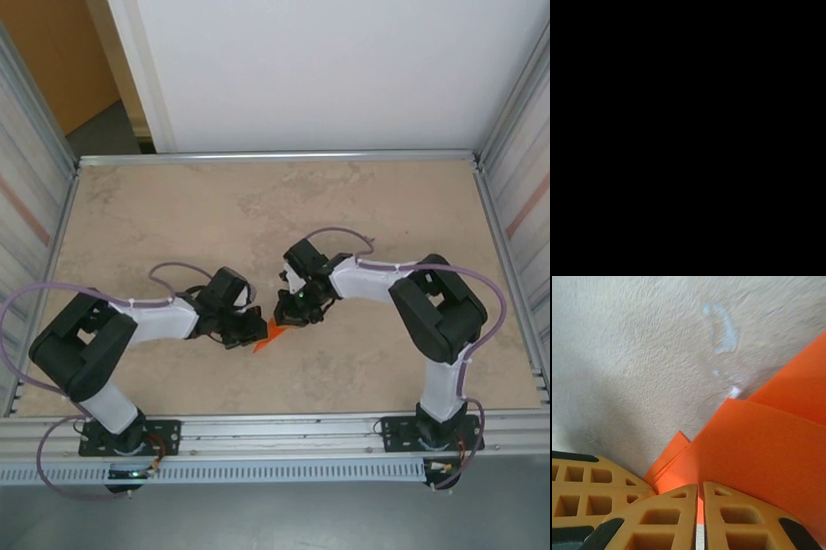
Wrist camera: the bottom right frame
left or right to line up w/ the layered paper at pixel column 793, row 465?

Right

